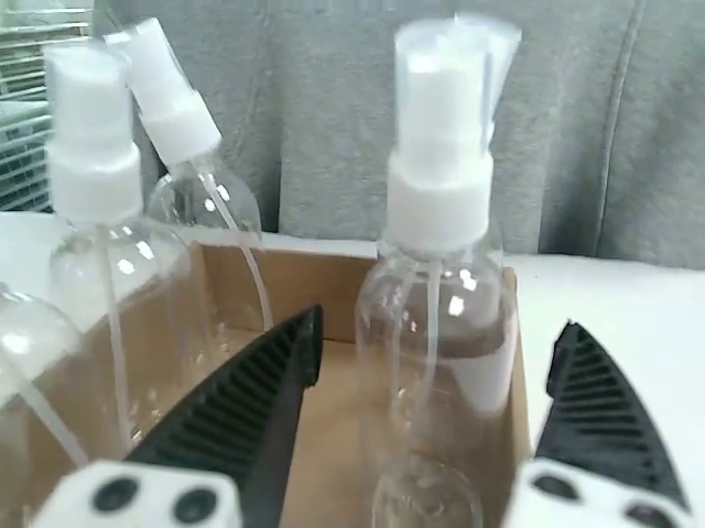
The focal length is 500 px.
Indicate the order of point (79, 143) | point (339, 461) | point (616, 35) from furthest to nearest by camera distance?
point (616, 35), point (339, 461), point (79, 143)

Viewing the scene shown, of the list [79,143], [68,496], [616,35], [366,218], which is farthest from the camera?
[366,218]

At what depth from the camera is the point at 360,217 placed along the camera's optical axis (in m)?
0.339

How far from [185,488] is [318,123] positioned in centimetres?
27.6

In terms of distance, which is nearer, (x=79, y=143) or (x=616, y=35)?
(x=79, y=143)

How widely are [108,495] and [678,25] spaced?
0.322 metres

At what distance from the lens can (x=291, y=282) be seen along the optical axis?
0.784ft

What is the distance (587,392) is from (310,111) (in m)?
0.265

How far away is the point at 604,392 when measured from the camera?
0.322 feet

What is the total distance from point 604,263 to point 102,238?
12.20 inches

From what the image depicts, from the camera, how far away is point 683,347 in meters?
0.262

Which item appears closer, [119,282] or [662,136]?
[119,282]

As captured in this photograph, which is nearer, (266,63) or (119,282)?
(119,282)

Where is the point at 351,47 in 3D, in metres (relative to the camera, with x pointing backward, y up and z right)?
(-0.293, 0.128, -0.006)

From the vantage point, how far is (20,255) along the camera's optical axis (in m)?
0.379

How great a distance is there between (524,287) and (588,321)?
4.4cm

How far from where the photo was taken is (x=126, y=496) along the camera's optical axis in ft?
0.234

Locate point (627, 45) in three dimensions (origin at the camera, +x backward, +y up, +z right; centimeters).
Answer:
(-27.0, 11.9, 14.4)

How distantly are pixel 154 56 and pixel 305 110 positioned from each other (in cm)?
17.2

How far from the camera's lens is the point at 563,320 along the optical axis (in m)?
0.283

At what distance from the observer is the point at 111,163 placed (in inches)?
5.06

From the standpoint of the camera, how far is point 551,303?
29.9cm

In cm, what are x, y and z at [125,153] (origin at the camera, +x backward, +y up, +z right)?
(-13.1, 2.9, -6.2)
